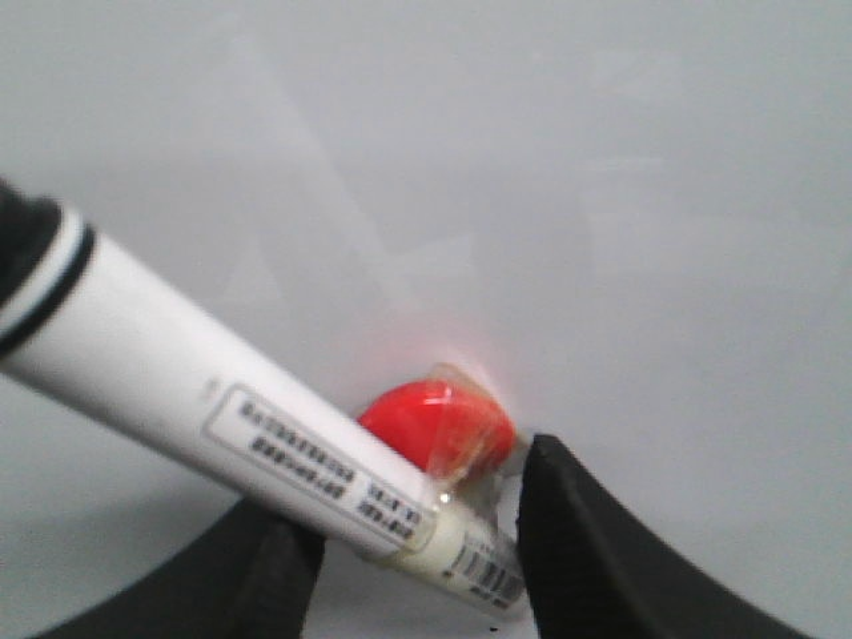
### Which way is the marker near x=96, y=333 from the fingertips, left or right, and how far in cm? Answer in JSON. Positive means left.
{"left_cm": 2.6}

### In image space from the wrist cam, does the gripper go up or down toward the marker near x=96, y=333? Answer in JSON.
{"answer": "up"}

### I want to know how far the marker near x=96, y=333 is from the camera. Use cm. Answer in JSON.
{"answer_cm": 5.2}

